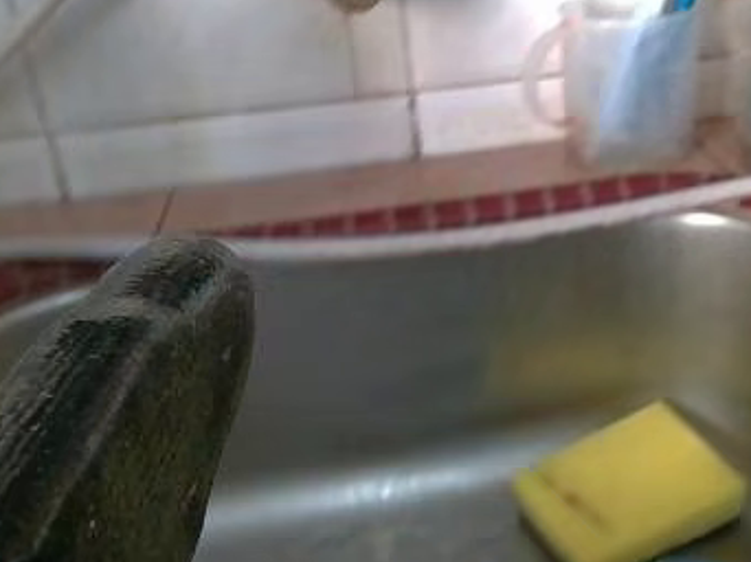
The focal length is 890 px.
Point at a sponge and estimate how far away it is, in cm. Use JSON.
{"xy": [642, 486], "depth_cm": 42.9}
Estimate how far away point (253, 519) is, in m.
0.444
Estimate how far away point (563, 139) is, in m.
0.488
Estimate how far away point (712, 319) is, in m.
0.438
